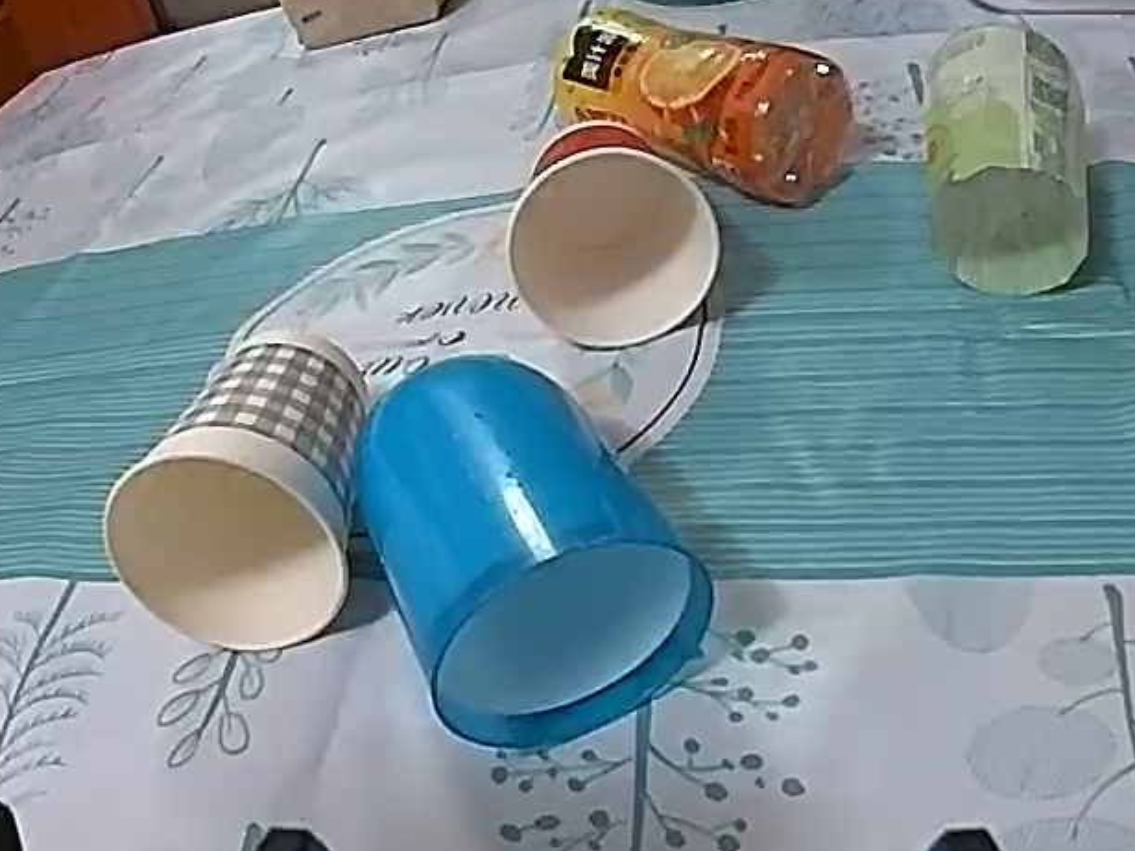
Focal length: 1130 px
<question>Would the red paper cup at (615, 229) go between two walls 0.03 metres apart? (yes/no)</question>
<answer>No</answer>
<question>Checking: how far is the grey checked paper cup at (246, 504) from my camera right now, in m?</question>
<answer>0.304</answer>
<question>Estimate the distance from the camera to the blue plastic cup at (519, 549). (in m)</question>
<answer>0.256</answer>
